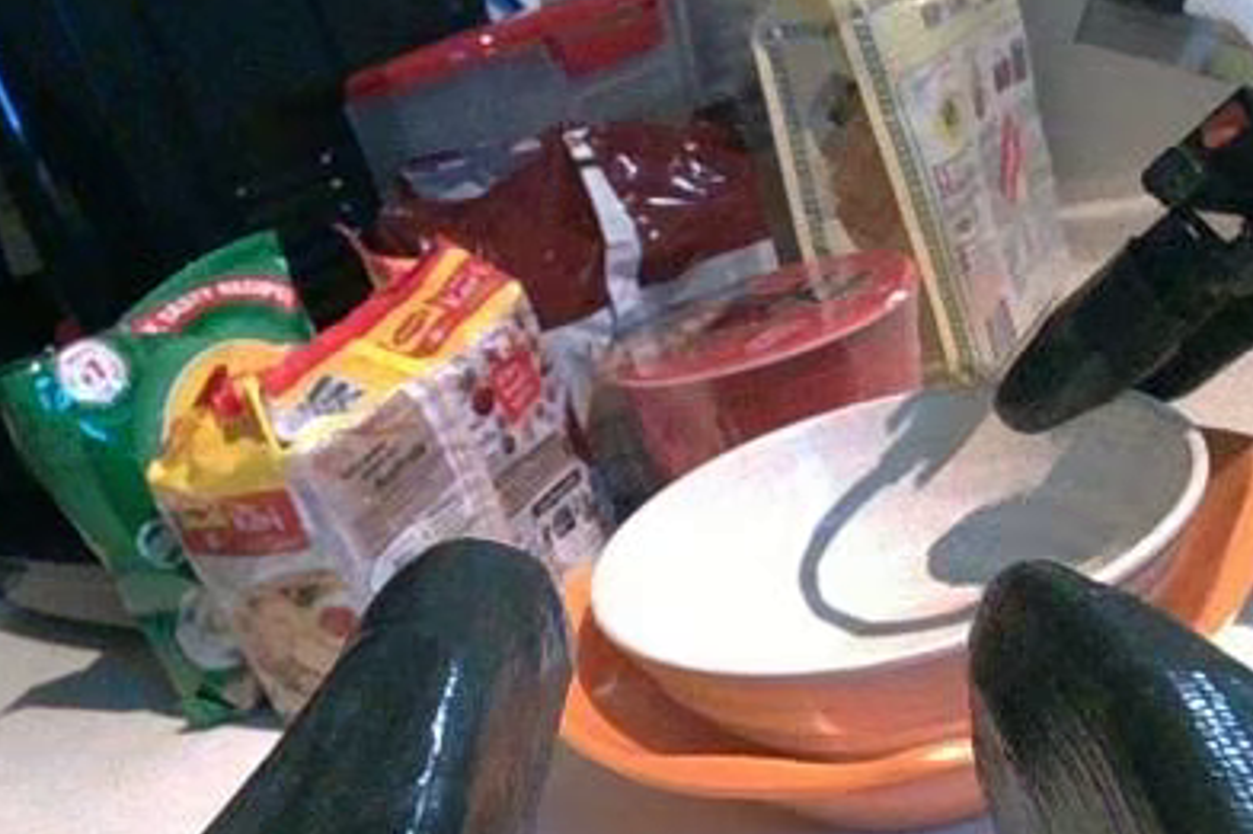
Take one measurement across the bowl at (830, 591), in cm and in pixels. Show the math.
Physical size ~ 14.3 cm
Edges: (628, 654), (1202, 477)
Size in pixels = sqrt((1202 - 628)**2 + (654 - 477)**2) = 601 px
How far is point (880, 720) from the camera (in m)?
0.286
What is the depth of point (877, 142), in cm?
55.0
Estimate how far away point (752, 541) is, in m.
0.401
